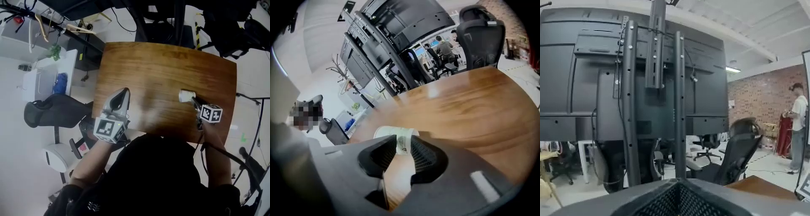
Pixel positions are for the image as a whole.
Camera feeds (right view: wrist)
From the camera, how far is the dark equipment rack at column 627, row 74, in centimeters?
43.4 cm
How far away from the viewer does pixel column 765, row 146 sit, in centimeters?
343.4 cm
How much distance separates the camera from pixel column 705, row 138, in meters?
2.765 m
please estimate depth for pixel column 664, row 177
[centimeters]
208.1 cm
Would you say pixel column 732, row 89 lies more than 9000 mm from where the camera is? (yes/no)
no
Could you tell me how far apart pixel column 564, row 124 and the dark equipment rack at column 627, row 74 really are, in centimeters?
33.3 cm
